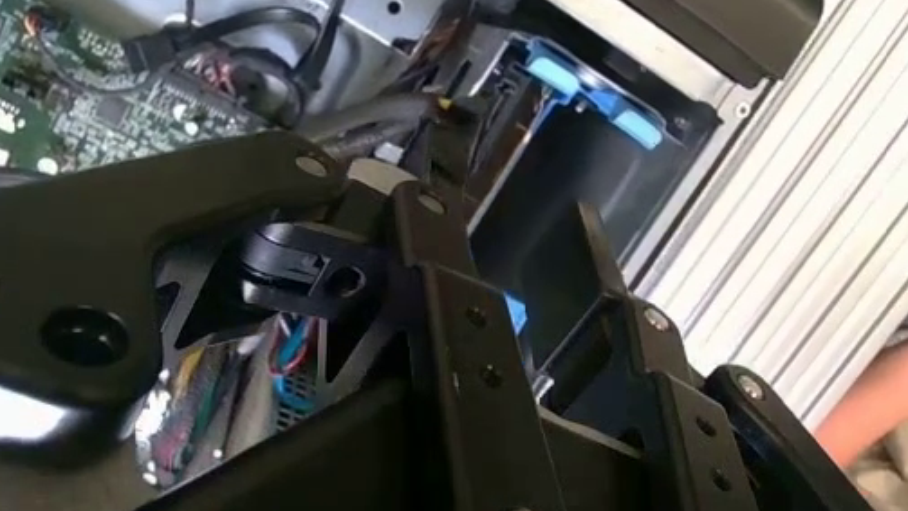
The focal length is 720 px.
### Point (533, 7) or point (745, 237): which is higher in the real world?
Point (533, 7).

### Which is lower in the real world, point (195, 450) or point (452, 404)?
Point (195, 450).

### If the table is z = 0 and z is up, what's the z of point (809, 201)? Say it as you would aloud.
Zero centimetres.

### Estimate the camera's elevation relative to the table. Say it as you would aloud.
Thirty-six centimetres.

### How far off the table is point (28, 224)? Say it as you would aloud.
Twenty-eight centimetres.

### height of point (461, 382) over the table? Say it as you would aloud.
Twenty-nine centimetres.

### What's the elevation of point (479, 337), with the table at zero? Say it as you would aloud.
Twenty-eight centimetres.

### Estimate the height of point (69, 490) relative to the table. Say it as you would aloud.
Thirty centimetres.

